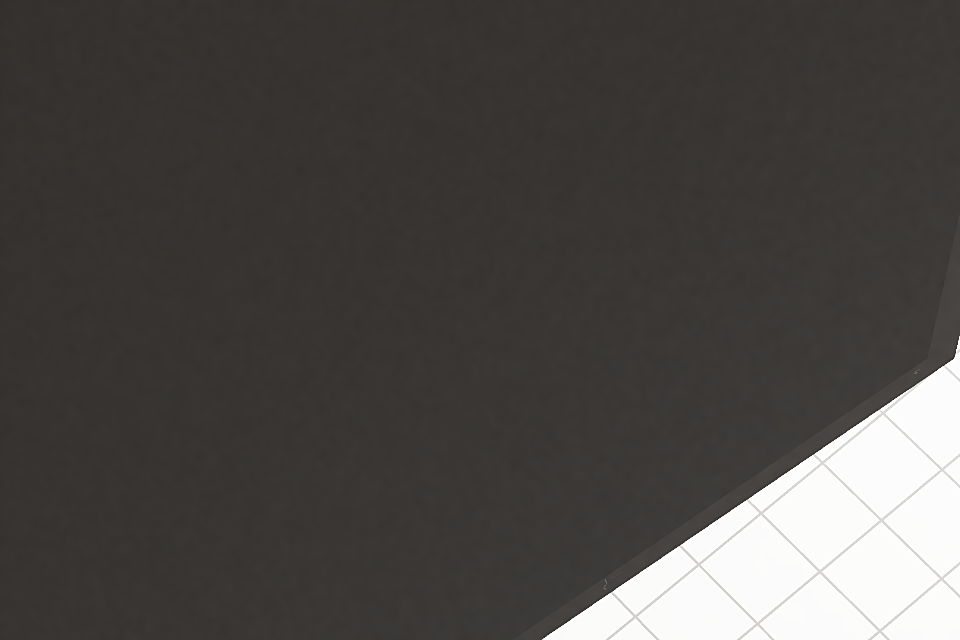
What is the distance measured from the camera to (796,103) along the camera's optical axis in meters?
0.536

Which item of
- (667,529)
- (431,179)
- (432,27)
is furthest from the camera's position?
(667,529)

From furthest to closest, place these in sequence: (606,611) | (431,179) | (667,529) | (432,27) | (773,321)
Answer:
(606,611) > (667,529) > (773,321) > (431,179) > (432,27)

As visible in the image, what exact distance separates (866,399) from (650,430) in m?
0.077

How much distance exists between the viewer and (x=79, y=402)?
461 mm

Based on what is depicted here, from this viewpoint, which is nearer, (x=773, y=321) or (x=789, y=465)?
(x=773, y=321)

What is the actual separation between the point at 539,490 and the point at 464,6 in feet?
0.540

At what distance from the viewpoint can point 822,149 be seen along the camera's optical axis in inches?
21.93

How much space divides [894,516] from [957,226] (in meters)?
0.188

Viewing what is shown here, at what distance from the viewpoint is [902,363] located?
26.11 inches

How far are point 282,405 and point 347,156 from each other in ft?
0.192

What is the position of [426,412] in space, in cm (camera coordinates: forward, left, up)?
(53.7, 0.9, -1.5)

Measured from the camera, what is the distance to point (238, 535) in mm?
527

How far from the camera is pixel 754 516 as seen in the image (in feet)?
2.634

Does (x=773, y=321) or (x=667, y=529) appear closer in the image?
(x=773, y=321)

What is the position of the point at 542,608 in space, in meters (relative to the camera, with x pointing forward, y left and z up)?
(0.640, -0.012, -0.055)

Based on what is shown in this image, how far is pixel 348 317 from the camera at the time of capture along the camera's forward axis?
0.493 meters

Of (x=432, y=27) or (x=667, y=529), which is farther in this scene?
(x=667, y=529)

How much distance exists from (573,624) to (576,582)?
0.151 meters

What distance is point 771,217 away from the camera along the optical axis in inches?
22.25

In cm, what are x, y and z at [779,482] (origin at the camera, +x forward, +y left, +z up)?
(80.7, -7.2, -3.9)

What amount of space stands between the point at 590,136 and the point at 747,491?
18.0 centimetres

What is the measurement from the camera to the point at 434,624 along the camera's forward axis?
610mm
